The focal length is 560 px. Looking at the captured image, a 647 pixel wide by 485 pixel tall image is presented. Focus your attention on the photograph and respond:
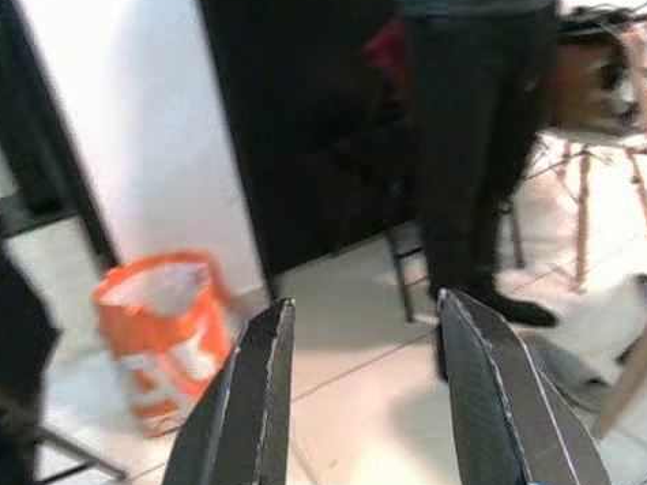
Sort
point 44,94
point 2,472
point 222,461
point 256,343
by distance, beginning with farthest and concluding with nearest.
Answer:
point 44,94
point 2,472
point 256,343
point 222,461

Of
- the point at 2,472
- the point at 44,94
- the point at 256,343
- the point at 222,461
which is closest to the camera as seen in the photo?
the point at 222,461

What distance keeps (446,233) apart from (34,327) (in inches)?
30.12

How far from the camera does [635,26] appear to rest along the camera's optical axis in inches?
49.51

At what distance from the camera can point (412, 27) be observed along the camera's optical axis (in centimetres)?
96.2

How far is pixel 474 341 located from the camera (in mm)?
88

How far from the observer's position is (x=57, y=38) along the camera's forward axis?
3.467 feet

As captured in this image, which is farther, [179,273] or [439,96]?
[179,273]

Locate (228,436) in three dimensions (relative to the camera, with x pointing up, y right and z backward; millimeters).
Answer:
(-25, -12, -71)

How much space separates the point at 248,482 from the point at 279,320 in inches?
1.70

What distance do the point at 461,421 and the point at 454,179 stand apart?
1002 mm

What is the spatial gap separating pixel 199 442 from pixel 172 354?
1065mm

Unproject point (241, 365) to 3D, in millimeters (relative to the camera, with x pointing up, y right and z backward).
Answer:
(-19, -12, -84)

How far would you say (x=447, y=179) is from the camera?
1053 millimetres

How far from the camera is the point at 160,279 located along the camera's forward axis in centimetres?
125.0

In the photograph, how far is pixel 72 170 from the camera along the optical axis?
3.823 feet

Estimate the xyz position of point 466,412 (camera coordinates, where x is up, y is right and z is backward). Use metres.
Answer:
(-0.026, 0.022, -0.084)

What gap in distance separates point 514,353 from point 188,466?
49 mm

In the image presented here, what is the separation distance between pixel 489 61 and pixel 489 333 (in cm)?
95.7

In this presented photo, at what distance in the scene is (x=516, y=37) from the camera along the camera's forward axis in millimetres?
948

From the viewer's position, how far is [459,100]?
3.178 feet

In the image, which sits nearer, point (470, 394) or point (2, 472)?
point (470, 394)
